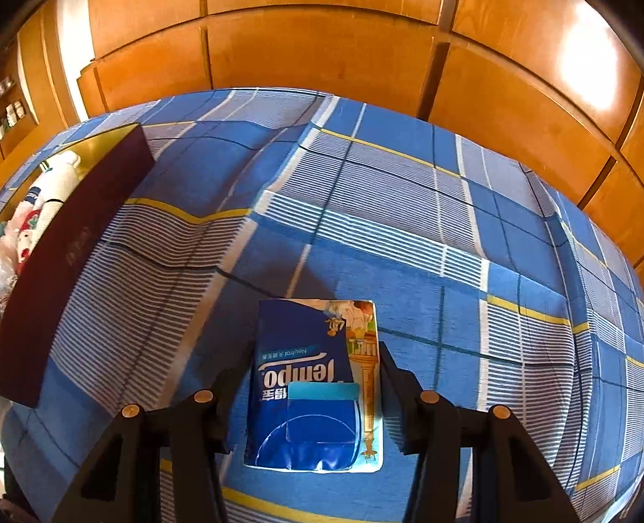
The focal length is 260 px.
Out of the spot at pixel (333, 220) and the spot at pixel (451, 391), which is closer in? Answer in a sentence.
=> It's the spot at pixel (451, 391).
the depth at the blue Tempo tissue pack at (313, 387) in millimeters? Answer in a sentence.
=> It's 86 millimeters away.
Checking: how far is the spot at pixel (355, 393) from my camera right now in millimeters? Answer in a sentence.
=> The depth is 87 millimeters.
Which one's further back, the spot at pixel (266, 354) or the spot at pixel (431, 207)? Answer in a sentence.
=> The spot at pixel (431, 207) is deeper.
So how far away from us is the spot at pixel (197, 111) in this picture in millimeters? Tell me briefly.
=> 300 millimeters or so.
